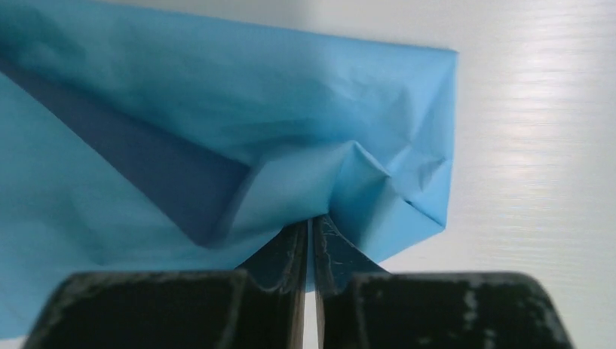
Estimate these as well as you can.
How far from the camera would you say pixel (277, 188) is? The depth is 4.9 inches.
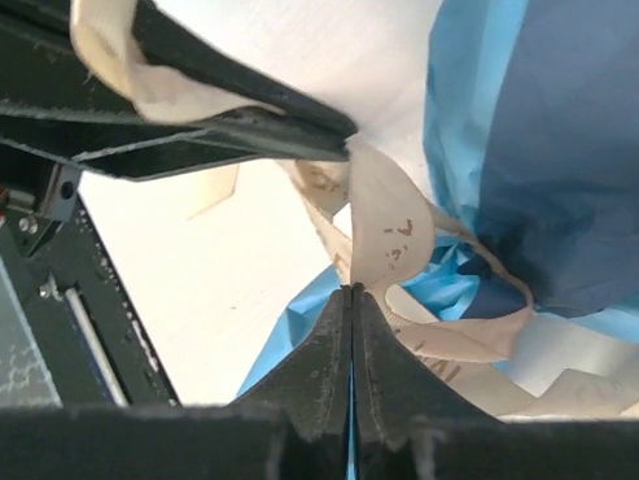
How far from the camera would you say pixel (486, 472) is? The depth is 1.2 inches.
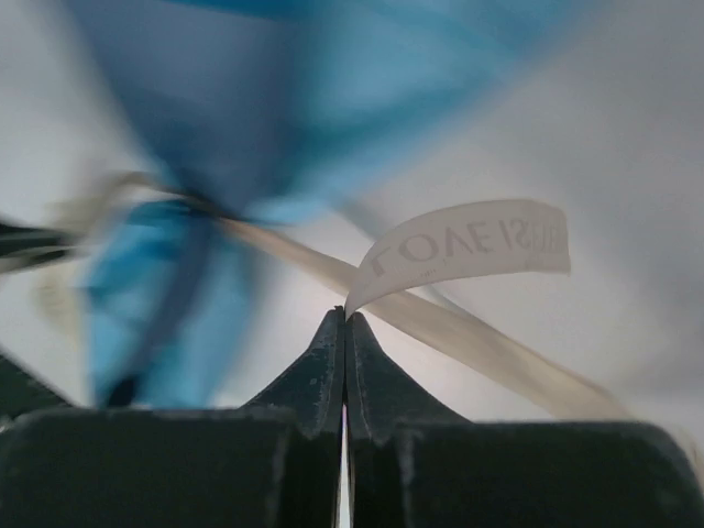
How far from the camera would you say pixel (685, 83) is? The depth is 7.8 inches.
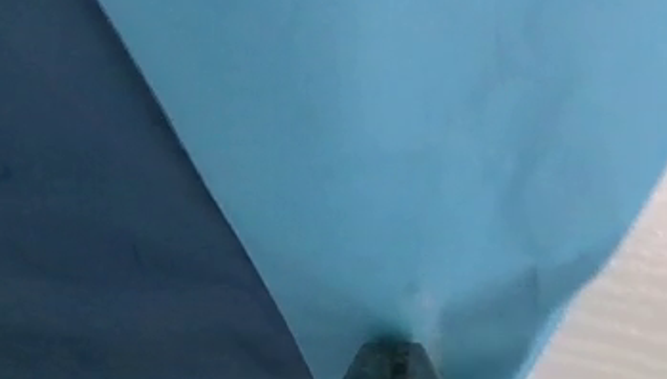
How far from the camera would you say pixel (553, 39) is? The depth is 4.5 inches.
